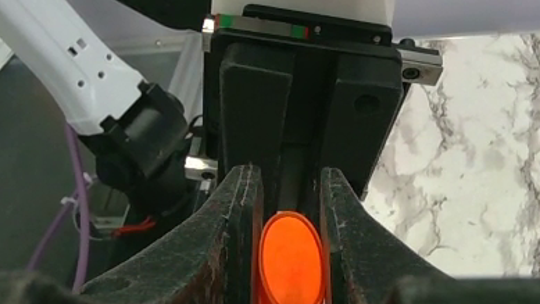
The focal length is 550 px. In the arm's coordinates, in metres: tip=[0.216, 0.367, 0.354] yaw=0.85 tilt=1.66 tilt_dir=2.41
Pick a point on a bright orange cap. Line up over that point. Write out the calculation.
Bright orange cap: at (290, 268)
Spot straight below the gripper: below the picture
Gap right in the picture ~ 0.002 m
Gap up in the picture ~ -0.031 m (measured parallel to the ground, though from here the point appears above the landing spot)
Picture right, in the arm's axes = (cos(yaw), sin(yaw)) = (cos(0.85), sin(0.85)) = (0.660, 0.751)
Picture up, in the arm's axes = (-sin(yaw), cos(yaw)) = (-0.751, 0.660)
Move = gap right * picture right + gap up * picture up = 0.002 * (0.660, 0.751) + (-0.031) * (-0.751, 0.660) = (0.025, -0.019) m
Target = tip + move = (0.216, 0.367) + (0.025, -0.019) = (0.241, 0.348) m
Distance to move = sqrt(0.025**2 + (-0.019)**2) = 0.031 m
Lined up to begin with (within 0.02 m)? 0.031 >= 0.02, so no
